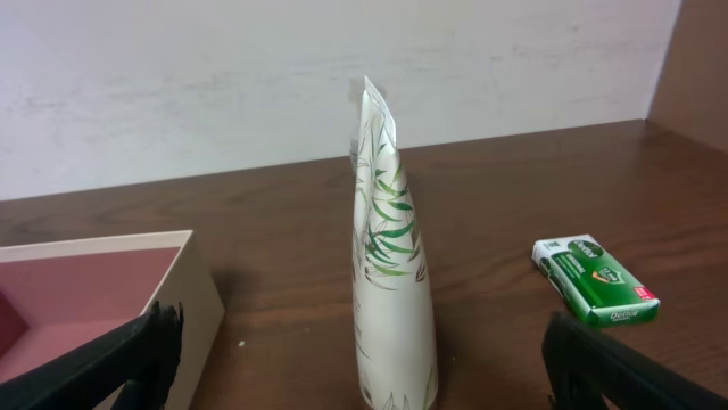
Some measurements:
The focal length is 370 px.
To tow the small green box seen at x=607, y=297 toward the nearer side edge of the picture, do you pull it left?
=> no
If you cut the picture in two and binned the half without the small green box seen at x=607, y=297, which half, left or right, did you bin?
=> left
